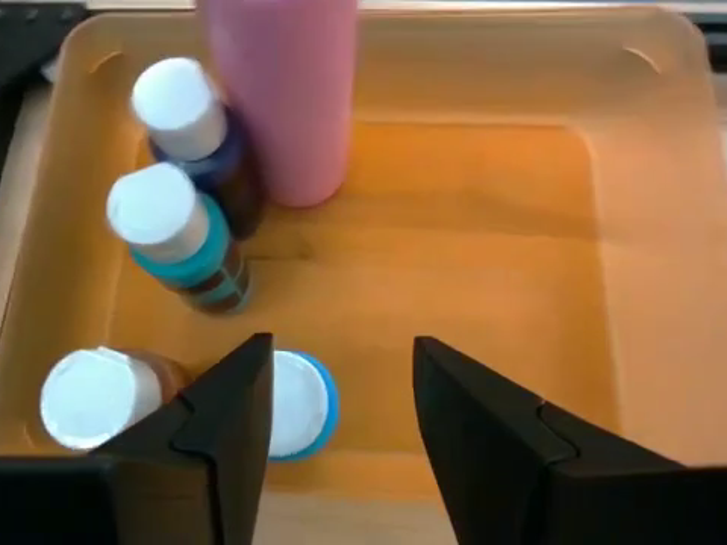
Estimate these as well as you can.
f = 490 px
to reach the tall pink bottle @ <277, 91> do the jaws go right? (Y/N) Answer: N
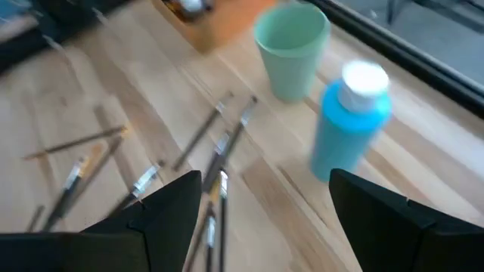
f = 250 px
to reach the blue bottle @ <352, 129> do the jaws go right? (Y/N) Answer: Y
